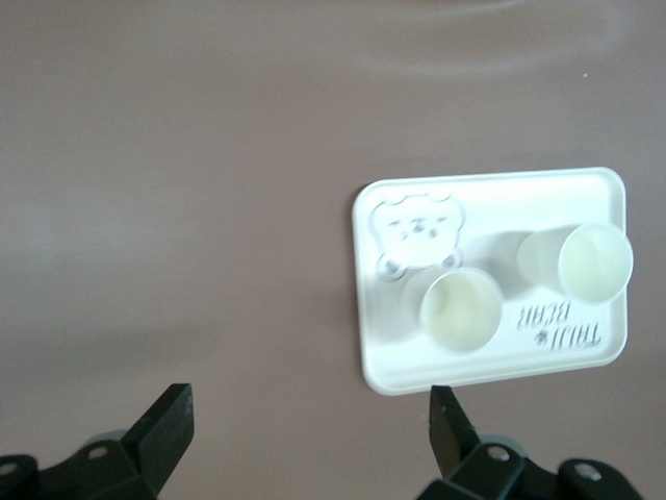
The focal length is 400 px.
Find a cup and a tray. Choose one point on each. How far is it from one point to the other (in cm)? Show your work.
Cup: at (584, 260), depth ~ 40.1 cm
Tray: at (470, 221), depth ~ 43.0 cm
Offset across the image ~ 11.3 cm
Depth offset = 43.0 - 40.1 = 2.9 cm
Straight-line distance = sqrt(offset across the image**2 + depth offset**2) = sqrt(11.3**2 + 2.9**2) = 11.7 cm
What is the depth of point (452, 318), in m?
0.434
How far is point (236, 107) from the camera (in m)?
0.391
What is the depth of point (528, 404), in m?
0.458
